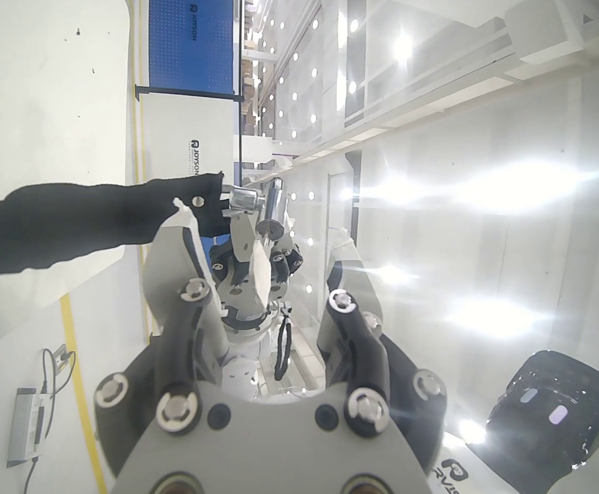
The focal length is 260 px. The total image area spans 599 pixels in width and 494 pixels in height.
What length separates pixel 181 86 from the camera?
8.407 feet

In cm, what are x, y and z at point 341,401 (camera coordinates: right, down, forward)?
(1.1, 3.9, 6.6)

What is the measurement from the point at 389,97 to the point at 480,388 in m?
5.288

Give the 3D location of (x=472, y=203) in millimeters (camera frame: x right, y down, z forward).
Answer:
(2603, -650, 3975)

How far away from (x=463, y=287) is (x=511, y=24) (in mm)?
4166

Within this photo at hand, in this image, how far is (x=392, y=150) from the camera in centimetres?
507.1

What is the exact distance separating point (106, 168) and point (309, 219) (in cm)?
650.6

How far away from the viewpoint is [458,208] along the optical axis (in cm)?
411.3

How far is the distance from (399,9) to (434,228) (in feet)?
13.400

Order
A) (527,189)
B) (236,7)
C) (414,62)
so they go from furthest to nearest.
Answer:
(414,62)
(527,189)
(236,7)

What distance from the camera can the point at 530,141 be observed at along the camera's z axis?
3647 millimetres

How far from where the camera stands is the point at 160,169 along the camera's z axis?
268.0cm

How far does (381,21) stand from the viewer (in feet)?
15.683

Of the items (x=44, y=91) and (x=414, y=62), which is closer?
(x=44, y=91)

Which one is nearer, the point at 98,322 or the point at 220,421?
the point at 220,421

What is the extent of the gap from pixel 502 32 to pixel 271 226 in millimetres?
6151

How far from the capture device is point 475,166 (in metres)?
3.991

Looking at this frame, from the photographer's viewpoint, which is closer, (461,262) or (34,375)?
(34,375)

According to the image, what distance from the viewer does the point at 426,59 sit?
15.400 feet

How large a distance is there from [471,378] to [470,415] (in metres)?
0.553

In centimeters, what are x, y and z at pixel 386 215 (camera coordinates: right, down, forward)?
(170.5, -61.9, 515.1)

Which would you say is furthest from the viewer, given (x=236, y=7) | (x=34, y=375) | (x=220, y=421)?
(x=236, y=7)

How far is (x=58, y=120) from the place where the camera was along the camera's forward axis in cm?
30.2
